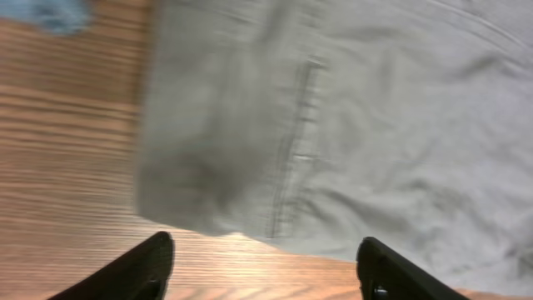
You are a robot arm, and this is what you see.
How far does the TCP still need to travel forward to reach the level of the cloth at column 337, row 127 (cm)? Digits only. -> 13.4
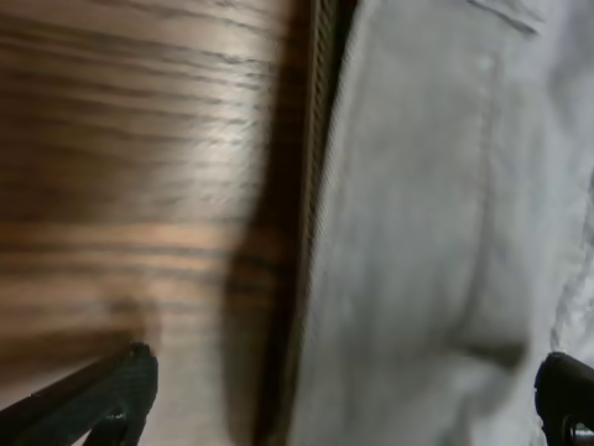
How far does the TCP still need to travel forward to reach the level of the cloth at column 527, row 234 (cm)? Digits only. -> 5.9
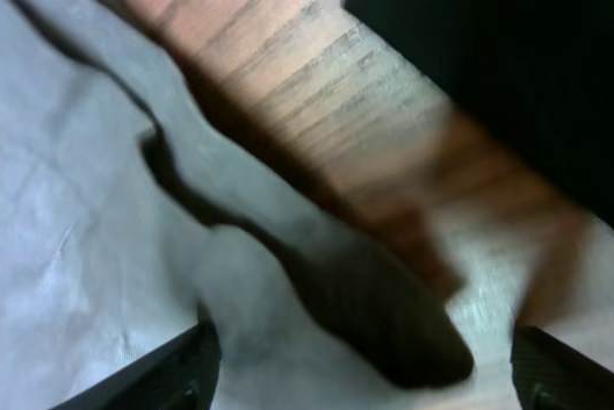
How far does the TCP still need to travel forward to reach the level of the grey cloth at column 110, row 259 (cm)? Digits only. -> 2.6
